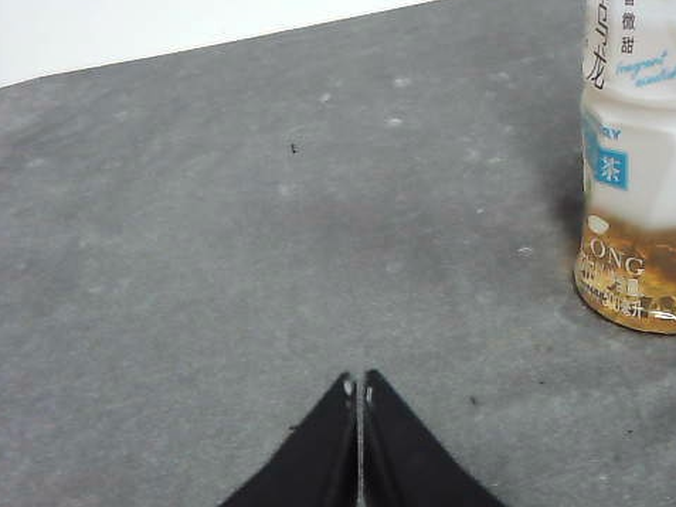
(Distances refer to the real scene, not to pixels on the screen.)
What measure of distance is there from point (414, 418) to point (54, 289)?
313 mm

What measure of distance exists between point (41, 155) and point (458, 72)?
0.338m

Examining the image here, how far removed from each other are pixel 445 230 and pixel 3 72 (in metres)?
0.555

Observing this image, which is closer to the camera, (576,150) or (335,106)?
(576,150)

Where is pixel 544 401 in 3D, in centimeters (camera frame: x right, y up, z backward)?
(7.9, -5.6, -24.4)

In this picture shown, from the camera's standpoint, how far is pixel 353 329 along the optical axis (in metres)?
0.296

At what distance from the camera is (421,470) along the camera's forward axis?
84mm

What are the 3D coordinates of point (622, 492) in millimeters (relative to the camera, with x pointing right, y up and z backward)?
(93, -78, -211)

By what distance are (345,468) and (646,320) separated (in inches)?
7.33

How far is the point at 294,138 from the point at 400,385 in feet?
0.819

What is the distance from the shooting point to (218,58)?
63.7cm

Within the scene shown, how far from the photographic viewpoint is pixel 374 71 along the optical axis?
0.540 meters

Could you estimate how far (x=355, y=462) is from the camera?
10.8cm

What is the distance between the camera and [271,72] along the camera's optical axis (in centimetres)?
58.1

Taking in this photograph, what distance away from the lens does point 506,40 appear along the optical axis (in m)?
0.540

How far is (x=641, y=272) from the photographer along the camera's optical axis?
0.231 m

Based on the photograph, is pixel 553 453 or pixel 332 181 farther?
pixel 332 181

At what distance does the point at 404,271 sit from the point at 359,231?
1.81 inches

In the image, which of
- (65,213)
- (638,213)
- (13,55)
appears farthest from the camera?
(13,55)

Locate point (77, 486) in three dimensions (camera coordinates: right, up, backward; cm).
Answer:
(-10.0, -9.0, -25.5)

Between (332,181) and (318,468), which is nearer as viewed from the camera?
(318,468)

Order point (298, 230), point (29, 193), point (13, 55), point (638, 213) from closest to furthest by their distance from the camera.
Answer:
point (638, 213)
point (298, 230)
point (29, 193)
point (13, 55)

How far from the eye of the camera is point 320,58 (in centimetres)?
58.6
